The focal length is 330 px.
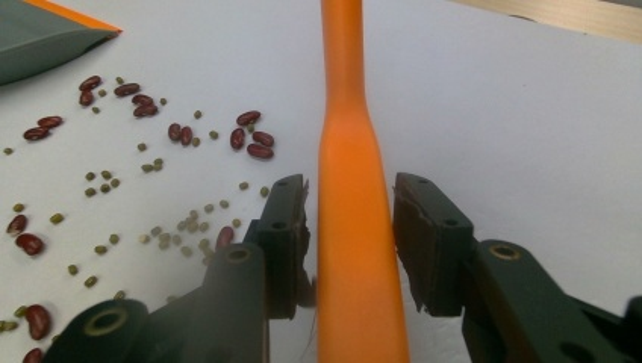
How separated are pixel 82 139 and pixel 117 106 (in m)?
0.033

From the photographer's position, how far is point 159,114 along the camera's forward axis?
0.224m

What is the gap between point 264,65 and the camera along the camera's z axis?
24.8 centimetres

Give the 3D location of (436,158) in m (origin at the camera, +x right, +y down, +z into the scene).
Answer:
(0.068, -0.013, 0.193)

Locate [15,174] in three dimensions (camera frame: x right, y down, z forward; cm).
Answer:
(-18.6, -0.4, 20.0)

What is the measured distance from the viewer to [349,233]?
0.080 m

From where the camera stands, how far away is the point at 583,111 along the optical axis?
0.209 m

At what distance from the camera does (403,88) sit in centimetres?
22.8

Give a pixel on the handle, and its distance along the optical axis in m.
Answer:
(352, 165), 0.089 m

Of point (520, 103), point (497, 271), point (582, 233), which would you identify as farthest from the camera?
point (520, 103)

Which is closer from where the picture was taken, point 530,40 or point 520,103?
point 520,103

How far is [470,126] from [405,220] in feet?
0.479

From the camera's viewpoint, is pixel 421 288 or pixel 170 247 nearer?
pixel 421 288

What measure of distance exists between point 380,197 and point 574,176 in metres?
0.158

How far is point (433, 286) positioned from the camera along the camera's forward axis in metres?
0.072

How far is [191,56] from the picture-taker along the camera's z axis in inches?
10.22

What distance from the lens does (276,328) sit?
14.4 cm

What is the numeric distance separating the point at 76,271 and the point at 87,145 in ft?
0.290
